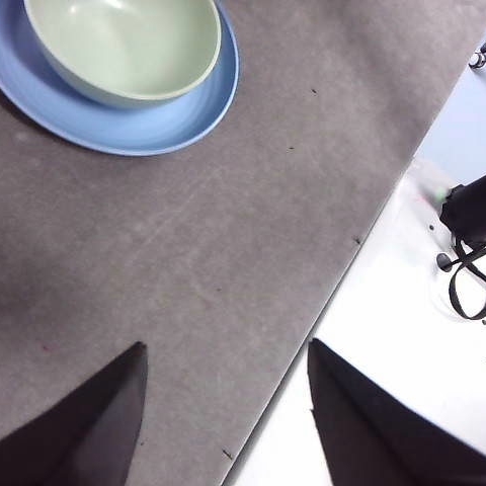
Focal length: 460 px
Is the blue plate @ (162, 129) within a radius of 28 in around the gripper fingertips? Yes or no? Yes
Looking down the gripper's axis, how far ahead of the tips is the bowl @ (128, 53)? Ignoring sideways offset, the bowl @ (128, 53) is ahead of the fingertips along the gripper's axis by 12.4 in.
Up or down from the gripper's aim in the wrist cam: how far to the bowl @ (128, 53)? On the wrist cam picture, the bowl @ (128, 53) is away from where the fingers aim, vertically, by 3.4 in up.
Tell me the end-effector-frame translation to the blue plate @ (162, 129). The hand-frame displacement from the fingertips to the blue plate @ (162, 129) is 2.2 in left, 1.1 in up and 11.1 in forward.
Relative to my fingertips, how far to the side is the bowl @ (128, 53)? Compared with the fingertips, the bowl @ (128, 53) sits off to the side by 3.4 in left.
